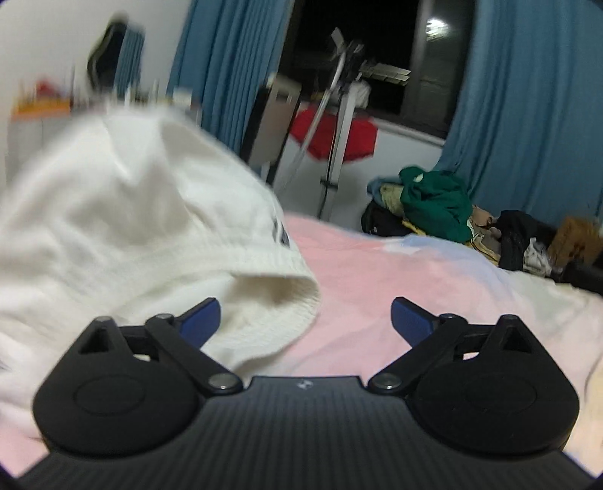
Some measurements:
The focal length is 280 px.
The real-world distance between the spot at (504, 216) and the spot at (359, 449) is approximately fifty-eight inches.
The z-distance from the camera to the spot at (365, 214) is fifty-two inches.
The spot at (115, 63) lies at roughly forty-five inches from the camera.
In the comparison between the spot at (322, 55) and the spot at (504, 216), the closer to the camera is the spot at (504, 216).
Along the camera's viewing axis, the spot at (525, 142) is forty-seven inches out.
